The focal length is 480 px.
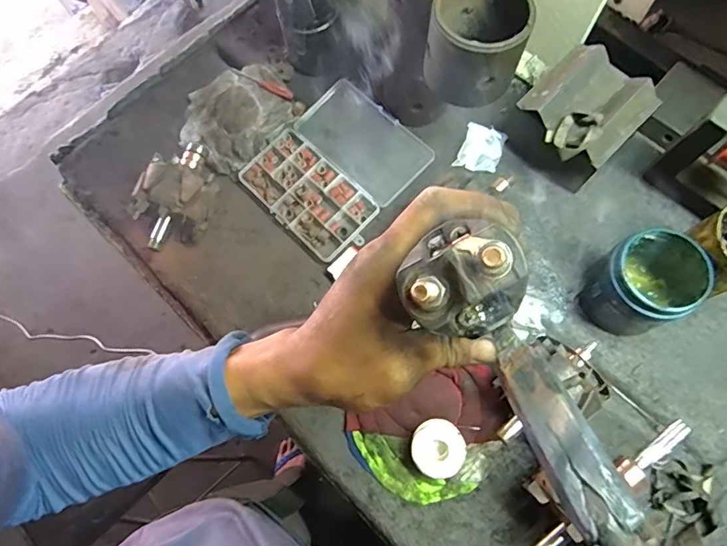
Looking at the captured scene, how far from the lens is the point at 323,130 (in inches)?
25.97

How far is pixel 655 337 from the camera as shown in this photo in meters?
0.554

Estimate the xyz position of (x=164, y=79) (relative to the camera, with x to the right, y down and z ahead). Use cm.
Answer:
(-28.0, -27.2, 67.7)

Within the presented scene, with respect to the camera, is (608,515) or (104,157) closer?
(608,515)

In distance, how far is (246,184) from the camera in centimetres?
63.5

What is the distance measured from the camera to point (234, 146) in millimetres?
643

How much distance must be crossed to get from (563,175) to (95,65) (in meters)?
2.290

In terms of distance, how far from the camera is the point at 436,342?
0.257 metres

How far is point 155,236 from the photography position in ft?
1.863

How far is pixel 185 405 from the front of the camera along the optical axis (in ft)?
0.946

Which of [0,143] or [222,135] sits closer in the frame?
[222,135]

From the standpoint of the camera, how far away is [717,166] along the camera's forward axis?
1.684ft

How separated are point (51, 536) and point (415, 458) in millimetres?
695

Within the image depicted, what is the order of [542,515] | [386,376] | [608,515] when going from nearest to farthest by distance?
[608,515] < [386,376] < [542,515]

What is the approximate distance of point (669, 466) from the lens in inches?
20.38

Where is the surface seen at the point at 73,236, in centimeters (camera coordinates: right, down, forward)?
(-97.0, -12.2, 161.5)

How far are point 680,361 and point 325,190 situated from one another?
0.457 meters

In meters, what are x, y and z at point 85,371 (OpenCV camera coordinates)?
(-0.191, 0.067, 0.331)

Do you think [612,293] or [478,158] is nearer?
[612,293]

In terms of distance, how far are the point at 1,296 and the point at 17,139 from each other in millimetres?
873

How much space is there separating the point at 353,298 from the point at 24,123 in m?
2.360

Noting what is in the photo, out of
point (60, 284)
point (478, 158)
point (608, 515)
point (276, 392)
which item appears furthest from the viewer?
point (60, 284)

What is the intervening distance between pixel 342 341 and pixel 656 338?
465 mm
